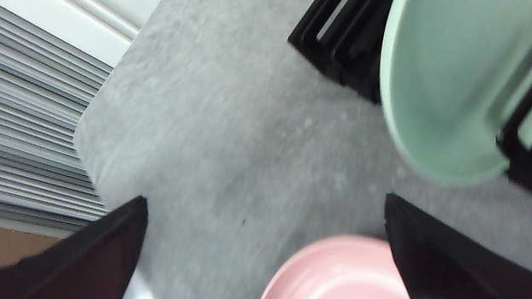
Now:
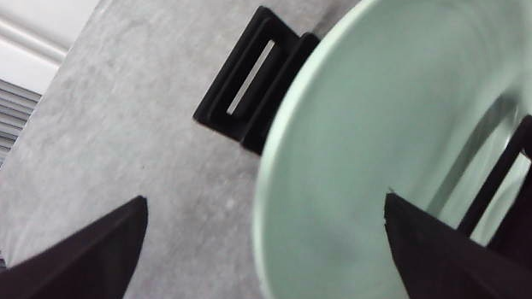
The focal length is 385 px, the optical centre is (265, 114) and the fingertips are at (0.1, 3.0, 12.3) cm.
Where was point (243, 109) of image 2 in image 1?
[330, 35]
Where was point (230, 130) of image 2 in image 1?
[316, 56]
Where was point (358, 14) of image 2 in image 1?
out of view
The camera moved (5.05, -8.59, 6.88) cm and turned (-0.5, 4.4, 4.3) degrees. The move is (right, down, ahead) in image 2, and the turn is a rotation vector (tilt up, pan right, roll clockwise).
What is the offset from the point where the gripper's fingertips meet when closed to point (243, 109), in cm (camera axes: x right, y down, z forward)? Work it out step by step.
In image 1: (330, 35)
Lens distortion: small
With the camera's turn undone = (330, 35) rotated by (0.5, -4.4, -4.3) degrees = (294, 29)
Shift in y = 29 - 109 = -80 px
Pixels from centre = 29 - 114 = -85 px
Depth = (focal length · move down - pixels from centre · move ahead) / shift = (385 · (-8.59) - (-85) · 6.88) / (-80) = (-3307.15 - (-584.8)) / (-80) = -2722.35 / (-80) = 34.0 cm
Right of the camera = (x - centre x) · depth / focal length = (243 - 265) · 34.0 / 385 = -1.9 cm
Down from the camera = (y - centre y) · depth / focal length = (109 - 114) · 34.0 / 385 = -0.4 cm
Offset = (right, down, depth) - fingertips = (-1.9, -0.4, 34.0) - (0.1, 3.0, 12.3) = (-2.0, -3.4, 21.7) cm
Would closing now pinch that exact spot? no
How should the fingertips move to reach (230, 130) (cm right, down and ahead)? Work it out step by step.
In image 1: (316, 56)
Lens distortion: small
With the camera's turn undone = (316, 56) rotated by (0.5, -4.4, -4.3) degrees = (282, 50)
Shift in y = 50 - 130 = -80 px
Pixels from centre = 50 - 114 = -64 px
Depth = (focal length · move down - pixels from centre · move ahead) / shift = (385 · (-8.59) - (-64) · 6.88) / (-80) = (-3307.15 - (-440.32)) / (-80) = -2866.83 / (-80) = 35.8 cm
Right of the camera = (x - centre x) · depth / focal length = (230 - 265) · 35.8 / 385 = -3.3 cm
Down from the camera = (y - centre y) · depth / focal length = (130 - 114) · 35.8 / 385 = 1.5 cm
Offset = (right, down, depth) - fingertips = (-3.3, 1.5, 35.8) - (0.1, 3.0, 12.3) = (-3.4, -1.5, 23.5) cm
Would closing now pinch that exact spot? no
